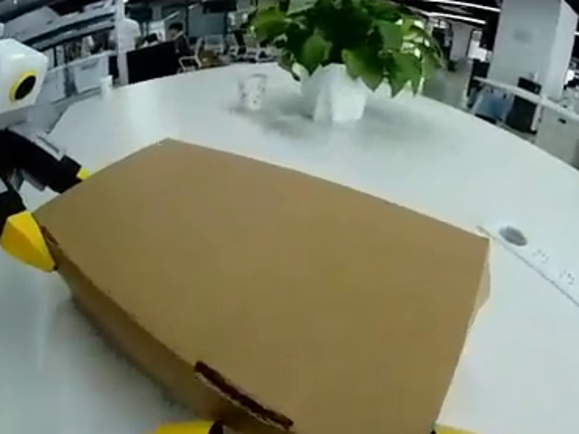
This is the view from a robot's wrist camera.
Depth comparison of the spot at column 303, row 28 and the small white cup seen at column 255, row 91: the farther is the small white cup seen at column 255, row 91.
As far as I can tell, the spot at column 345, row 175 is 0.45 metres from the camera.
The z-distance from the camera to the spot at column 408, row 64 is 0.53 metres.
The direct distance between the spot at column 303, row 28 and the spot at column 103, row 425 works out to 0.64 metres.
Out of the spot at column 161, row 348 and the spot at column 97, row 199, the one further from the camera is the spot at column 97, row 199.
Relative to the camera, the spot at column 103, row 425 sits at a depth of 0.16 metres.
